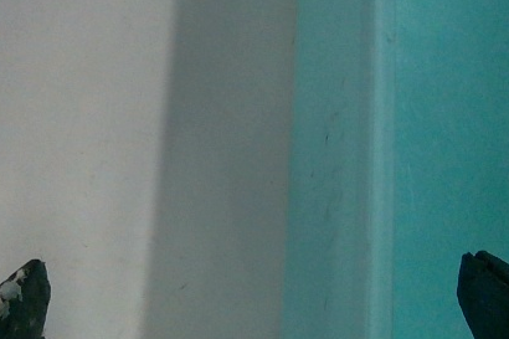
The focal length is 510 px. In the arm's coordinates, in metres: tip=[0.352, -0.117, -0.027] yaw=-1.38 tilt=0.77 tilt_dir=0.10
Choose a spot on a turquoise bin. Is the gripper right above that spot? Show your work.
Turquoise bin: pixel (448, 111)
Going straight down, the gripper lands at: (228, 280)
Gap right in the image ≈ 0.081 m
Gap up in the image ≈ 0.058 m
Image right, in the arm's axes = (cos(yaw), sin(yaw)) = (cos(-1.38), sin(-1.38)) = (0.190, -0.982)
Image up, in the arm's axes = (-sin(yaw), cos(yaw)) = (0.982, 0.190)
Move = gap right × image right + gap up × image up = 0.081 × (0.190, -0.982) + 0.058 × (0.982, 0.190) = (0.072, -0.069) m
Goal = tip + move = (0.352, -0.117) + (0.072, -0.069) = (0.424, -0.186) m
Distance to move = √(0.072² + (-0.069)²) = 0.100 m
Lined up (within 0.02 m)? 0.100 ≥ 0.02, so no
